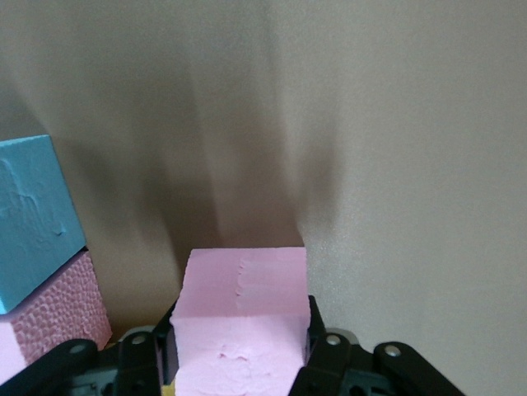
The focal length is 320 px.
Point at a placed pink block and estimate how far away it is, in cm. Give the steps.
Pixel: (240, 318)
Endpoints: (171, 321), (309, 321)
Apparent span = 309 - 171 = 138 px
Actual span ≈ 5.5 cm
Distance from the camera = focal length * actual span / apparent span = 320 * 5.5 / 138 = 12.8 cm
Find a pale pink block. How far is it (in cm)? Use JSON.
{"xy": [64, 309], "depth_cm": 15.8}
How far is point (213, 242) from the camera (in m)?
0.18
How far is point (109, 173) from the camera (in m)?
0.16
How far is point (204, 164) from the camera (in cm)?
16.2
